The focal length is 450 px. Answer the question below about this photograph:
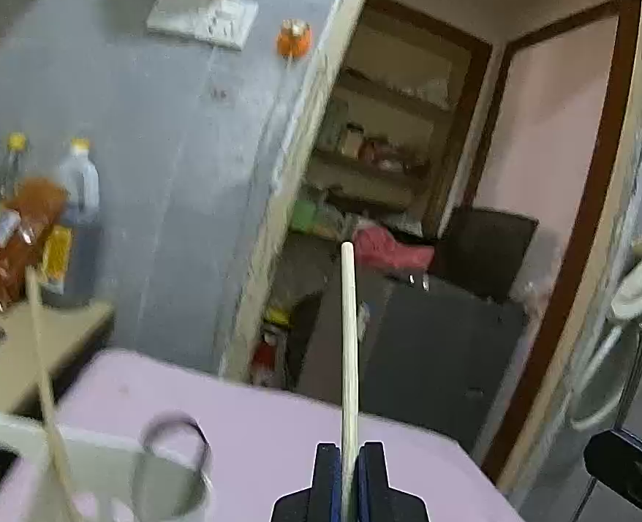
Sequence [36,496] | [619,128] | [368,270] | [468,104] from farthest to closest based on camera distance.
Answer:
[468,104], [368,270], [619,128], [36,496]

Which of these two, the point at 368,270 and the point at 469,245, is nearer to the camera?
the point at 368,270

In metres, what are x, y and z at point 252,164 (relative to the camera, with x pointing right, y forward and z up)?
(-0.110, 0.712, 0.159)

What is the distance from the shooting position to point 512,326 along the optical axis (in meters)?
1.274

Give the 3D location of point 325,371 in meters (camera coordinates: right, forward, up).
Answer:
(0.012, 1.422, -0.357)

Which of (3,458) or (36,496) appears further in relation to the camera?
(3,458)

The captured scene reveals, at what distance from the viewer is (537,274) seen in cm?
128.7

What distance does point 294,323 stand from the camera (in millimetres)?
1795

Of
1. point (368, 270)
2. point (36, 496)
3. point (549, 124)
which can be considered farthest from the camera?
point (549, 124)

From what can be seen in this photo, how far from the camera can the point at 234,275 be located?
0.732 meters

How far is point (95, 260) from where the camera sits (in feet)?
2.092

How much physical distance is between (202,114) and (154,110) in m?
0.079

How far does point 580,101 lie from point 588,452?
151.8 centimetres

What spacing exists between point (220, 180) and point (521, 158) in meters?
1.298

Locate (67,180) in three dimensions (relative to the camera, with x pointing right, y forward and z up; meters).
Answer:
(-0.372, 0.585, 0.133)

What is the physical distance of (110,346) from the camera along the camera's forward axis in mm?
701

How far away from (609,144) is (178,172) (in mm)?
954

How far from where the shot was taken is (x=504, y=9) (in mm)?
1890

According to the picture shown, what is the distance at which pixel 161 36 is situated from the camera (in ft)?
2.121

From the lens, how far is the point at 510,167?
164.4cm

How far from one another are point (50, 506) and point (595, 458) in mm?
218

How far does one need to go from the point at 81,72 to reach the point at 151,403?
0.567 meters

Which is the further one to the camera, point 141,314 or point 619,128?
point 619,128
